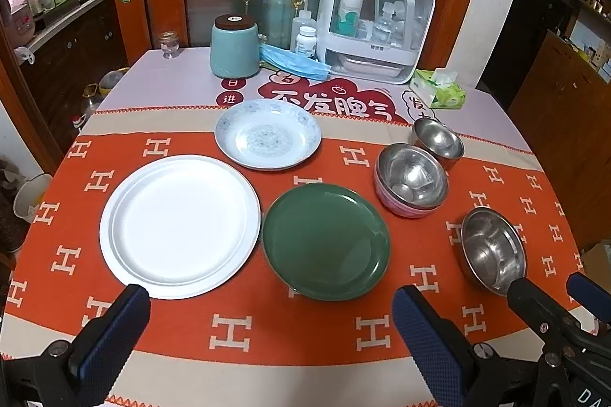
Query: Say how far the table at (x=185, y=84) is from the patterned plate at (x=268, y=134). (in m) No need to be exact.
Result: Roughly 0.26m in a straight line.
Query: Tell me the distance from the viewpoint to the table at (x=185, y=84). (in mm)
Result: Around 598mm.
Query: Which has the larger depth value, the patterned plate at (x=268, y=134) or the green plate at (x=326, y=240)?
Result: Looks like the patterned plate.
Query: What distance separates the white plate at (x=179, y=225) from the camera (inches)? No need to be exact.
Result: The depth is 15in.
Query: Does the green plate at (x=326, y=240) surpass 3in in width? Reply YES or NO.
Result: YES
